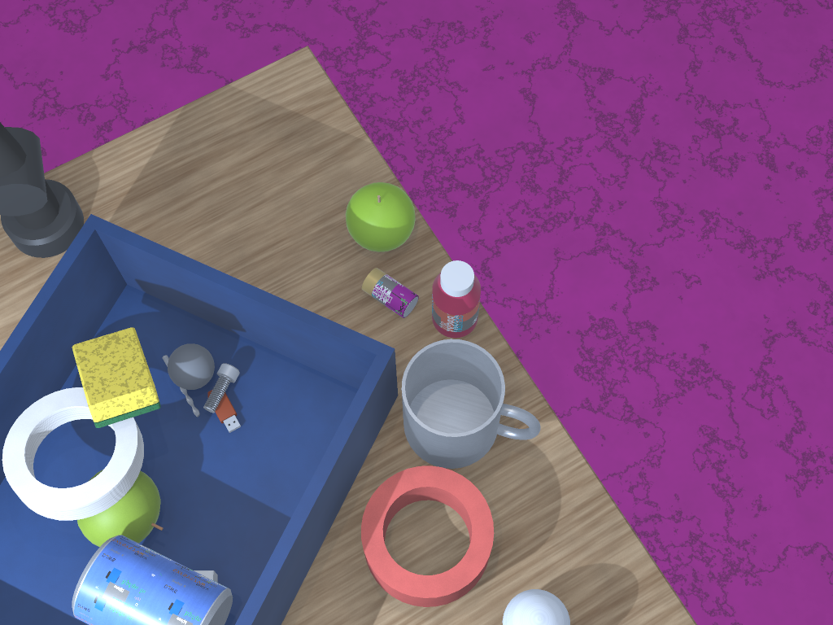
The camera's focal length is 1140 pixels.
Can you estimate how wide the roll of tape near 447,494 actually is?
11.2 cm
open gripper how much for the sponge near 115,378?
5.5 cm
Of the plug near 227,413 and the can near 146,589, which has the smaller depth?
The can
